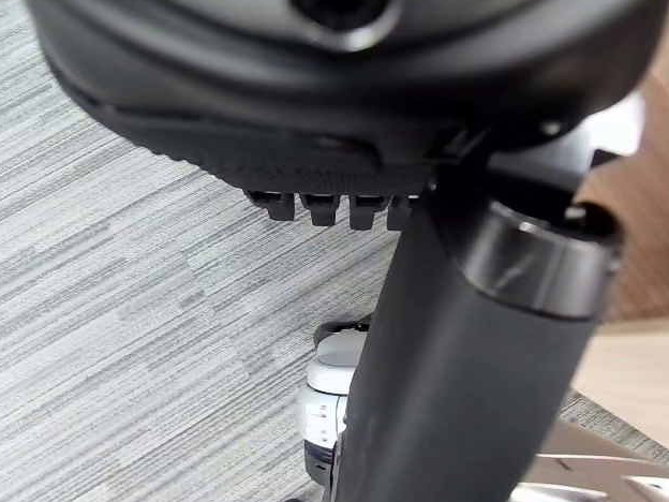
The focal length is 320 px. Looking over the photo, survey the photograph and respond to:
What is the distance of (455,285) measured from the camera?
0.050m

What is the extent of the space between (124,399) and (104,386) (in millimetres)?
45

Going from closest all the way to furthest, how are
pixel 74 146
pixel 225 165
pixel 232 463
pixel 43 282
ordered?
pixel 225 165 < pixel 232 463 < pixel 43 282 < pixel 74 146

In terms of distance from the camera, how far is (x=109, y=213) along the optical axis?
2.178 feet

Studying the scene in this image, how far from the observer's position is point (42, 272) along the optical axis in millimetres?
638

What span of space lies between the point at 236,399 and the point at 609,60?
25.54 inches

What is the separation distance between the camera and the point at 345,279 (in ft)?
2.045

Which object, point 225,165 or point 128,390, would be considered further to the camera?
point 128,390

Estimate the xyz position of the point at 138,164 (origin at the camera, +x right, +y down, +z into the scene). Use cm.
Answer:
(-39.9, -17.5, 68.8)

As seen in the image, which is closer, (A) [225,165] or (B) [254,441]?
(A) [225,165]

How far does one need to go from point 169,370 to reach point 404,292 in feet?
2.127

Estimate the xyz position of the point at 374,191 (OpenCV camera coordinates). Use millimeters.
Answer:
(10, -14, 77)

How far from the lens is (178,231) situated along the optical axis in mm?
652

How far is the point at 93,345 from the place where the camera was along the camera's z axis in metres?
0.603

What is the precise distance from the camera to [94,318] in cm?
61.5

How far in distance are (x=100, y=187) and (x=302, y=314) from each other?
0.485 metres

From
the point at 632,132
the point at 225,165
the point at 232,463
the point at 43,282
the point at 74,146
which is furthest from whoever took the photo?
the point at 74,146

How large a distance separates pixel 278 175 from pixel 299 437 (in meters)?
0.604

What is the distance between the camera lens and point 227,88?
0.044 m

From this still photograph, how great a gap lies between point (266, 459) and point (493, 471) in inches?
24.34

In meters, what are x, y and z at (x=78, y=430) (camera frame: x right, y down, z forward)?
(-0.451, 0.317, 0.569)

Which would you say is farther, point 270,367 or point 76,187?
point 76,187

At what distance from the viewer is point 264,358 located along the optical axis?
0.593 meters
